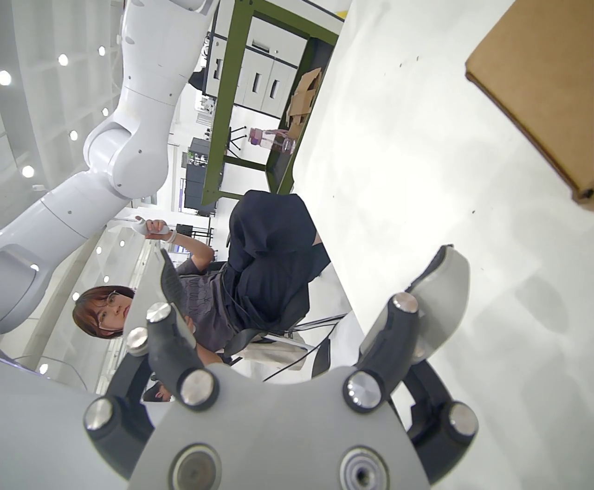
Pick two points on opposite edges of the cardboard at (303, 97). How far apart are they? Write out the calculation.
True size ≈ 25.2 cm
Edges: (290, 137), (312, 70)
Apparent size = √((312 − 290)² + (137 − 70)²) = 71 px
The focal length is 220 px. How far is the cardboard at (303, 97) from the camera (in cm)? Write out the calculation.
Depth = focal length × true size / apparent size = 220 × 25.2 / 71 = 78.1 cm
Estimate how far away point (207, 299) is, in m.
0.886
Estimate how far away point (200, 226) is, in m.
5.491
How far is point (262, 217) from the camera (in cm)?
59.7
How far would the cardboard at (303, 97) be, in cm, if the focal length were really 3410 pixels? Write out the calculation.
Depth = focal length × true size / apparent size = 3410 × 25.2 / 71 = 1210.3 cm
